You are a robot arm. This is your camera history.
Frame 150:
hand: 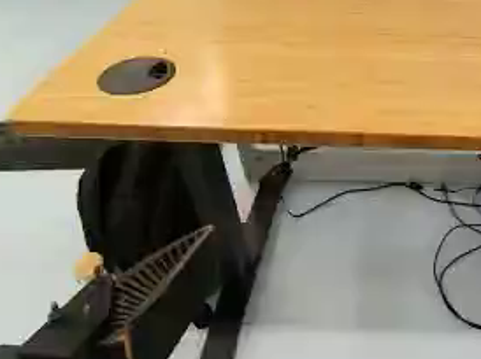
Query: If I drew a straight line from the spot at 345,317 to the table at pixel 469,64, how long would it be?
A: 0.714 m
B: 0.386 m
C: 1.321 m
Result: A
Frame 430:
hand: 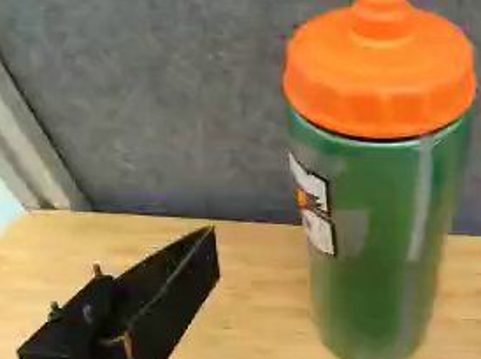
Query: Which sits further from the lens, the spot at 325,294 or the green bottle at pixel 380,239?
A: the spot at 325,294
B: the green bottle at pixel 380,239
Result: A
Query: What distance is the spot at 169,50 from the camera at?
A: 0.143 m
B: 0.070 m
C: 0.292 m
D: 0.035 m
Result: C
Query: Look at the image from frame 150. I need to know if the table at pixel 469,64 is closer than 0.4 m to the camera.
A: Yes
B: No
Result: B
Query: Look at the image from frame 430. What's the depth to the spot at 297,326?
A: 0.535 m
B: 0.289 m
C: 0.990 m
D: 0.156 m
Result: B
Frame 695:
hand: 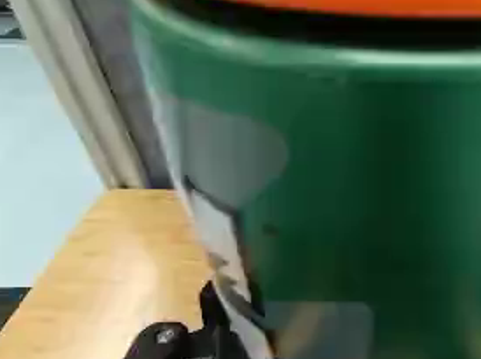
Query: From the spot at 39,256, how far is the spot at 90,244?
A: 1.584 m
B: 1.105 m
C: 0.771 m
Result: B
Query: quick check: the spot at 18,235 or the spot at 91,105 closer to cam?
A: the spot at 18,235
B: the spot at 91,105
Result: B
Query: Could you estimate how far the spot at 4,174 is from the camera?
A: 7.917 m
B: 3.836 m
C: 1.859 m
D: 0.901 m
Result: C
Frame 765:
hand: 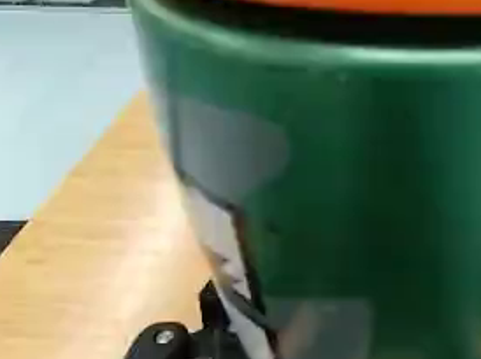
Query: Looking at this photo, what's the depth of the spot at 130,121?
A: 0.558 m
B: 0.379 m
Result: A
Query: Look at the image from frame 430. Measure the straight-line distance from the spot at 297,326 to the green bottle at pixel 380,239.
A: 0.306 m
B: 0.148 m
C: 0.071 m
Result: B
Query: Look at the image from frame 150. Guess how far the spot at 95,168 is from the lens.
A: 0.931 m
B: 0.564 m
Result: A
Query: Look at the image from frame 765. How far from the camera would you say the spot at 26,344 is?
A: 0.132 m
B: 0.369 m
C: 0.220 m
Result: B
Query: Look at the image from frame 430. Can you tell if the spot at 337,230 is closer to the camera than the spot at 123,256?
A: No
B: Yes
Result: B
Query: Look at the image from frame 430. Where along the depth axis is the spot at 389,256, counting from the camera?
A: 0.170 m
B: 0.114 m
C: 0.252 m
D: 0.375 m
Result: A
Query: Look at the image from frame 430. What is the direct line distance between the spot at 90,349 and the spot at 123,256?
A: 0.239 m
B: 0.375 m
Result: A
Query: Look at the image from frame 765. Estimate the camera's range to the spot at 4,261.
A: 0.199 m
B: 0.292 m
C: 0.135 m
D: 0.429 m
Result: D
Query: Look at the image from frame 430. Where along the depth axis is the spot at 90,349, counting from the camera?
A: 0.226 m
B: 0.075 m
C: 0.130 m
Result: C
